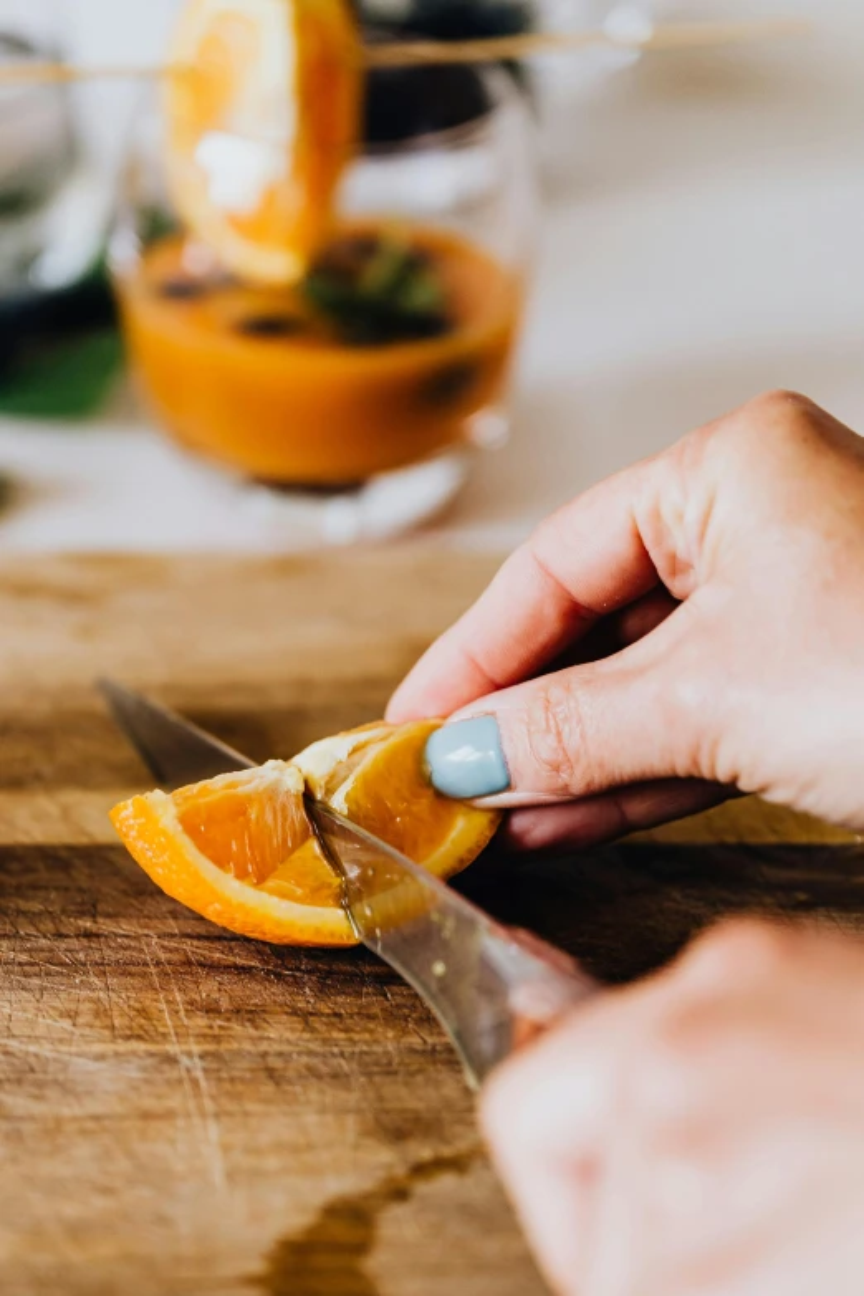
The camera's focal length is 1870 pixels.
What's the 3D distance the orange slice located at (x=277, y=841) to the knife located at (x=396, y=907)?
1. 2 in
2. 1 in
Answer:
2
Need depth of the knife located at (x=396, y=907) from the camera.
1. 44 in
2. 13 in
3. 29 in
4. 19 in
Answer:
2
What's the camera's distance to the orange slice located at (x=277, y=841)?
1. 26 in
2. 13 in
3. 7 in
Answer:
2
